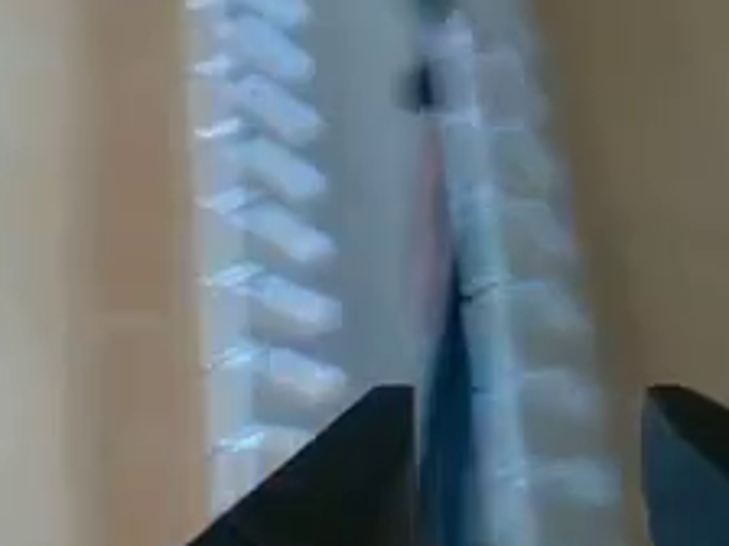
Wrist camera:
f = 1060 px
Taking depth into account, the point at (375, 368) and the point at (148, 69) are 4.3 in apart.
Looking at the point at (148, 69) and the point at (509, 482), what sits nearer the lens is the point at (509, 482).
Of the two, the point at (141, 333) and the point at (580, 255), the farther is the point at (141, 333).
